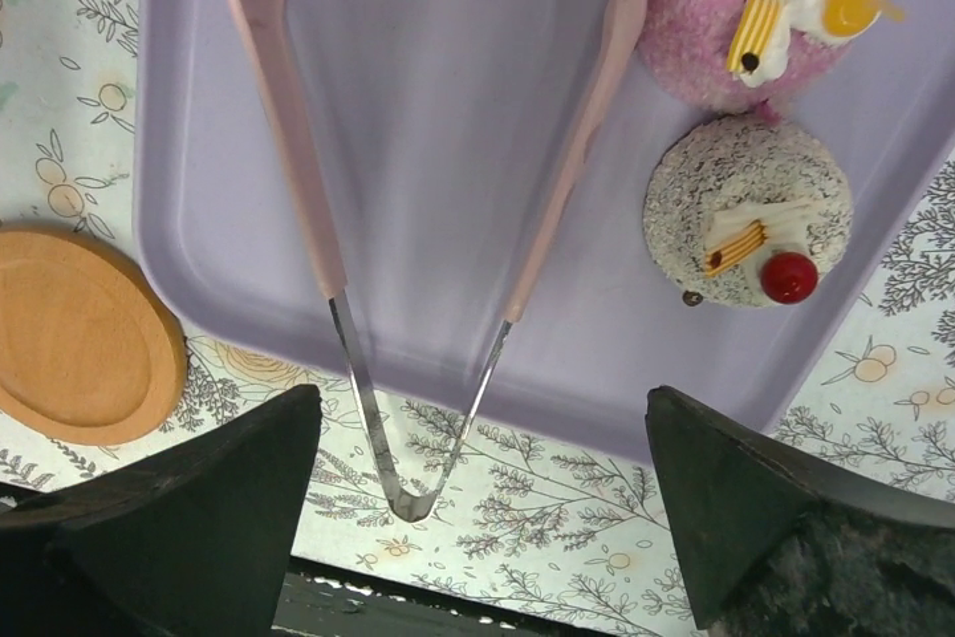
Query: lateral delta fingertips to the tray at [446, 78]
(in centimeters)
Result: Left 1.1 cm.
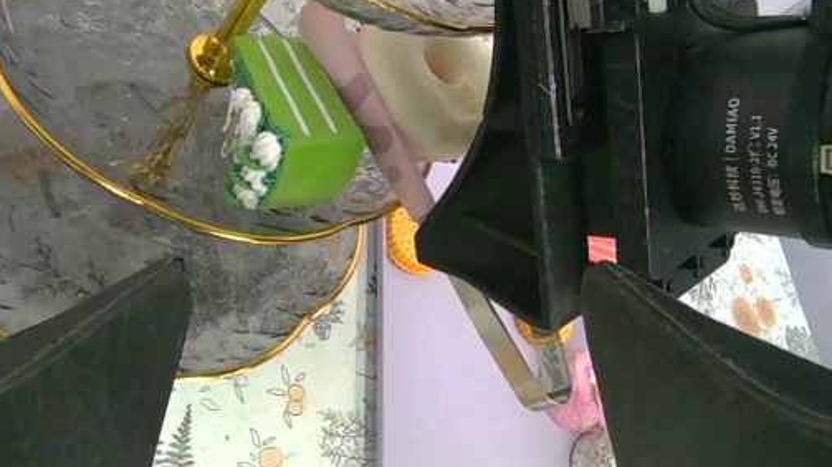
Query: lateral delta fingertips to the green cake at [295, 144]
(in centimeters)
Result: Left 3.4 cm.
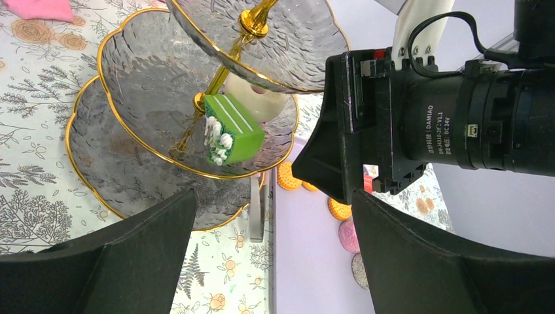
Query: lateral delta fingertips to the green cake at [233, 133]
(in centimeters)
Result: Left 3.5 cm.
